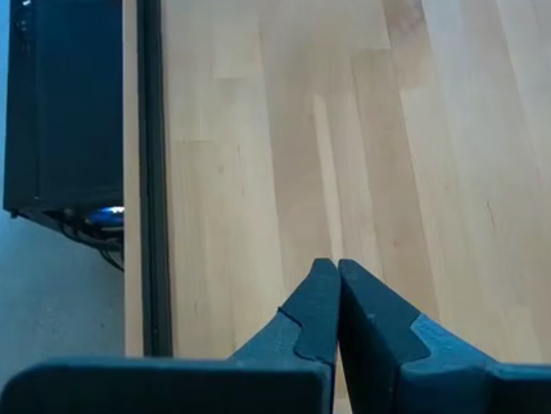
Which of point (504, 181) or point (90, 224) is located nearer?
point (504, 181)

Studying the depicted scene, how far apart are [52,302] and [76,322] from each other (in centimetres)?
8.4

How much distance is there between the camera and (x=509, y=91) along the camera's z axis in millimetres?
443

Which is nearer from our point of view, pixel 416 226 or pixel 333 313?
pixel 333 313

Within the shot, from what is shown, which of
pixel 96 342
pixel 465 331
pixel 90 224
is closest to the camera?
pixel 465 331

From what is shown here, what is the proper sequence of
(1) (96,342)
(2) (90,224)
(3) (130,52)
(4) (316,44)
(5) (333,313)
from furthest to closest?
(1) (96,342), (2) (90,224), (4) (316,44), (3) (130,52), (5) (333,313)

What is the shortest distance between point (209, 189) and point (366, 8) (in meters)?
0.270

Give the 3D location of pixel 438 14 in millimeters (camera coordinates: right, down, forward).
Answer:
(187, -219, 462)

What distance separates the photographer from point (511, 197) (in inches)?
16.21

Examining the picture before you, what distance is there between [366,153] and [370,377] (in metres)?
0.360

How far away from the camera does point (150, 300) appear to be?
35.4 cm

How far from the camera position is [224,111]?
0.414m

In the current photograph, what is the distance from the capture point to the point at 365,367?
74 millimetres

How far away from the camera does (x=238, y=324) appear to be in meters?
0.364

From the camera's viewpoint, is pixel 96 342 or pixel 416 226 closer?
pixel 416 226

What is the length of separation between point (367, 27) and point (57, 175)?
1.877ft

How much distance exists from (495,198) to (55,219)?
29.70 inches

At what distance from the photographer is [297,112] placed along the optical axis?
0.419 metres

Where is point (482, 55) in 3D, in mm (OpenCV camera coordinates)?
(233, -170, 453)

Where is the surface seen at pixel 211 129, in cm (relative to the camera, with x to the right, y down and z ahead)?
(-6.1, -7.5, 40.8)

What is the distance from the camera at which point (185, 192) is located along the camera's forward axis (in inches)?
15.36

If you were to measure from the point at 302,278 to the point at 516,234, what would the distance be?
0.222 m

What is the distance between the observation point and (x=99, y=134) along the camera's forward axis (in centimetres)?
75.6
